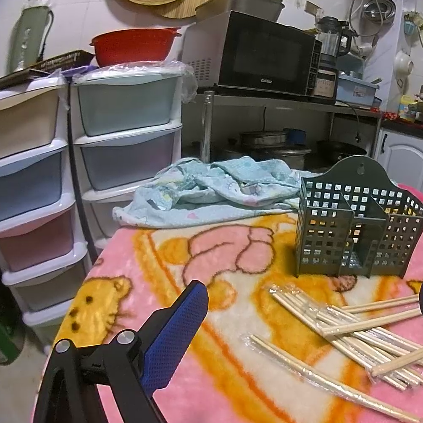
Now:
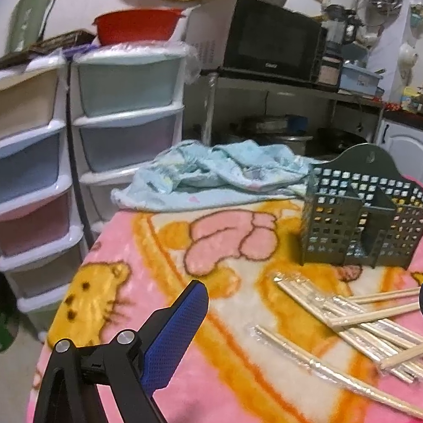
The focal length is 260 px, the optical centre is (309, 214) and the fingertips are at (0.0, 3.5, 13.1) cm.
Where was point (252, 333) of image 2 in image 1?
[247, 343]
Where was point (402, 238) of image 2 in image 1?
[396, 247]
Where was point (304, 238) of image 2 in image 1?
[298, 250]
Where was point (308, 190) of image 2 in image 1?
[300, 203]
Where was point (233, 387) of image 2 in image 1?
[227, 394]
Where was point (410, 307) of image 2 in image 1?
[404, 315]
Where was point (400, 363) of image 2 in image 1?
[393, 370]
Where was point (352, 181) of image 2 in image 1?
[344, 193]
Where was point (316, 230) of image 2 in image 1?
[309, 242]
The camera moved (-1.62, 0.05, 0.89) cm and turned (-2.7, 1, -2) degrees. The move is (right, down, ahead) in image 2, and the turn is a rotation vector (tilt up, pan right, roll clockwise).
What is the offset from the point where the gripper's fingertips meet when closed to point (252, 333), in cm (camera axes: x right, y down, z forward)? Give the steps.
Same point in image 1: (247, 343)
Lens distortion: too large to triangulate
Depth by eye ≈ 23.8 cm
Right of the camera ≈ -5.8 cm
Down from the camera ≈ 12.0 cm
Offset = (right, down, depth) - fingertips = (-5.8, 12.0, 23.8) - (0.0, 3.5, 13.1) = (-5.8, 8.5, 10.7) cm
If I closed now, would that point be between the fingertips? no
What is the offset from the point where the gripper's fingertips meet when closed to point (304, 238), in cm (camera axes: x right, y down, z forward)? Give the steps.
Same point in image 1: (298, 250)
Lens distortion: small
Without the rotation = (298, 250) rotated by (2.7, -1, 2) degrees = (292, 237)
Parallax in x = 292 - 304 = -12 px
Pixels from centre = 292 - 309 = -17 px
Depth = (focal length · move right - pixels from centre · move ahead) / parallax = (260 · (-1.62) - (-17) · 0.89) / (-12) = (-421.2 - (-15.13)) / (-12) = -406.07 / (-12) = 33.8 cm
Right of the camera = (x - centre x) · depth / focal length = (304 - 309) · 33.8 / 260 = -0.7 cm
Down from the camera = (y - centre y) · depth / focal length = (238 - 214) · 33.8 / 260 = 3.1 cm
Offset = (right, down, depth) - fingertips = (-0.7, 3.1, 33.8) - (0.0, 3.5, 13.1) = (-0.7, -0.4, 20.7) cm
If I closed now, would that point be between the fingertips? no
